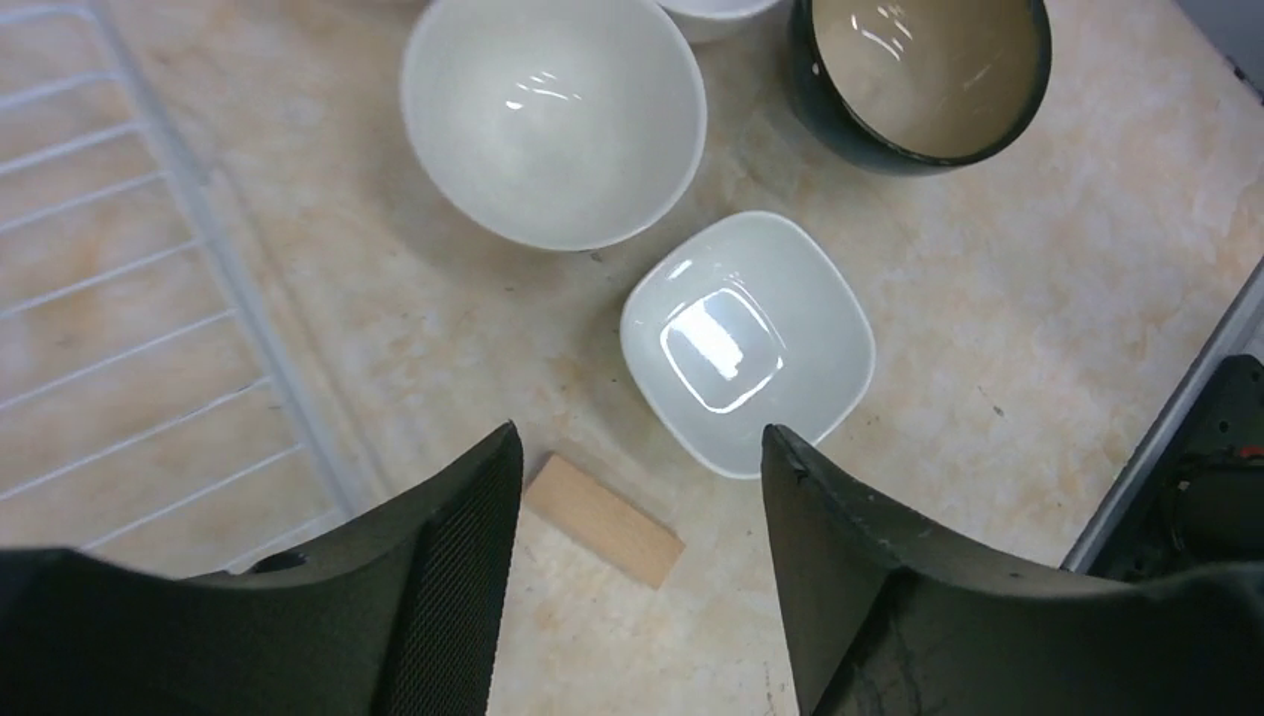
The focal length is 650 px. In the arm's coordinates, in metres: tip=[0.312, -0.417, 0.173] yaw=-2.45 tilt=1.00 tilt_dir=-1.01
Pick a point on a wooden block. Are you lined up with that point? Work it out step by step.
Wooden block: pixel (568, 498)
Where the gripper would land if lowered straight down: (572, 436)
Gap right in the image ≈ -0.002 m
Gap up in the image ≈ -0.028 m
Image right, in the arm's axes = (cos(yaw), sin(yaw)) = (cos(-2.45), sin(-2.45)) = (-0.770, -0.638)
Image up, in the arm's axes = (-sin(yaw), cos(yaw)) = (0.638, -0.770)
Move = gap right * image right + gap up * image up = -0.002 * (-0.770, -0.638) + (-0.028) * (0.638, -0.770) = (-0.016, 0.023) m
Goal = tip + move = (0.312, -0.417) + (-0.016, 0.023) = (0.296, -0.394) m
Length of the move = sqrt((-0.016)^2 + 0.023^2) = 0.028 m
Lined up (within 0.02 m)? 0.028 >= 0.02, so no
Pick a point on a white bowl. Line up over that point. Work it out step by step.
White bowl: pixel (749, 336)
Where the gripper would land if lowered straight down: (572, 436)
Gap right in the image ≈ 0.088 m
Gap up in the image ≈ 0.049 m
Image right, in the arm's axes = (cos(yaw), sin(yaw)) = (cos(-2.45), sin(-2.45)) = (-0.770, -0.638)
Image up, in the arm's axes = (-sin(yaw), cos(yaw)) = (0.638, -0.770)
Move = gap right * image right + gap up * image up = 0.088 * (-0.770, -0.638) + 0.049 * (0.638, -0.770) = (-0.036, -0.094) m
Goal = tip + move = (0.312, -0.417) + (-0.036, -0.094) = (0.276, -0.511) m
Length of the move = sqrt((-0.036)^2 + (-0.094)^2) = 0.101 m
Already lined up (within 0.02 m)? 0.101 >= 0.02, so no
